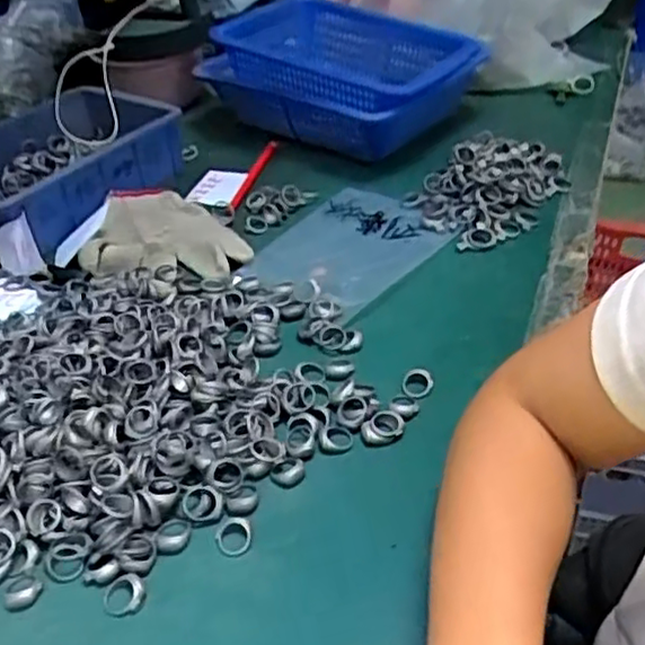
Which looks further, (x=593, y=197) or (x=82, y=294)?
(x=593, y=197)

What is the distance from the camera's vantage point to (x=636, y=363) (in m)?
0.324

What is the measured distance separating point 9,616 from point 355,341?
0.301 metres

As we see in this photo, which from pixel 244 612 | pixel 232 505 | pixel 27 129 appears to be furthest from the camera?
pixel 27 129

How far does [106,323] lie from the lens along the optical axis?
0.591 metres

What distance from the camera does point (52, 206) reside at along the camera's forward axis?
73.5 centimetres

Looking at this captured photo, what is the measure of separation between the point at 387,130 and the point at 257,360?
1.189 ft

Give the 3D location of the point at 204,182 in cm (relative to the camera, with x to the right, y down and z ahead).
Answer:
(-13.3, -15.8, 82.2)

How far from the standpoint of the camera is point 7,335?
609mm

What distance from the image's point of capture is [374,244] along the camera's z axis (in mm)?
688

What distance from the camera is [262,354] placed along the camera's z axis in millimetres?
565

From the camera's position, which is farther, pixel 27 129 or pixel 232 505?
pixel 27 129

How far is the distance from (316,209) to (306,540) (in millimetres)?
400

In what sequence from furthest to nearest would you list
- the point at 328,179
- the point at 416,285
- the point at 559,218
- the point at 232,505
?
the point at 328,179 > the point at 559,218 > the point at 416,285 > the point at 232,505

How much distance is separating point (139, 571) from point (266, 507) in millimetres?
84

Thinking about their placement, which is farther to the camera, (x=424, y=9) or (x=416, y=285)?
(x=424, y=9)

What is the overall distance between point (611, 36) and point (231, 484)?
89.3 centimetres

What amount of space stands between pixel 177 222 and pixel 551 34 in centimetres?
58.7

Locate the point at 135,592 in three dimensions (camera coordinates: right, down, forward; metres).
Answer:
(-0.107, 0.154, 0.410)

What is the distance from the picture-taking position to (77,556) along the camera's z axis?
0.431 m

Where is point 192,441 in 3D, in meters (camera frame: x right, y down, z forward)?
(-0.089, 0.081, 0.491)

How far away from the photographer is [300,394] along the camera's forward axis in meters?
0.519

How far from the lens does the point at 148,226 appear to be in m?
0.738
